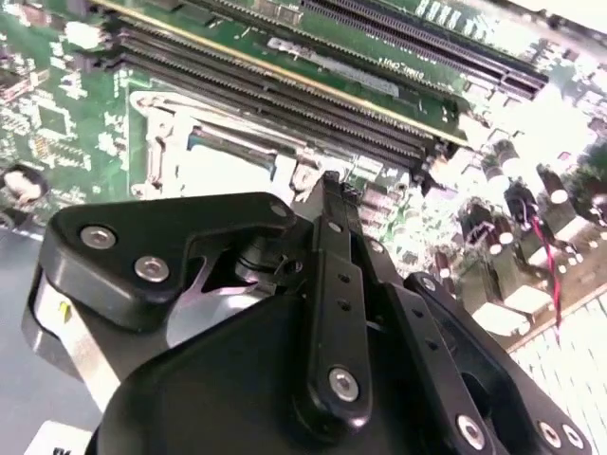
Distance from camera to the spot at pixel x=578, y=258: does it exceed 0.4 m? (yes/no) No
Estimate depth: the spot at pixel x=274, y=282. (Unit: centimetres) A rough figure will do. About 11 cm from the camera.
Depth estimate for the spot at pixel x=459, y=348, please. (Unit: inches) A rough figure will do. Close to 4 in.
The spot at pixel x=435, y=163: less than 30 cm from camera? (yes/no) Yes
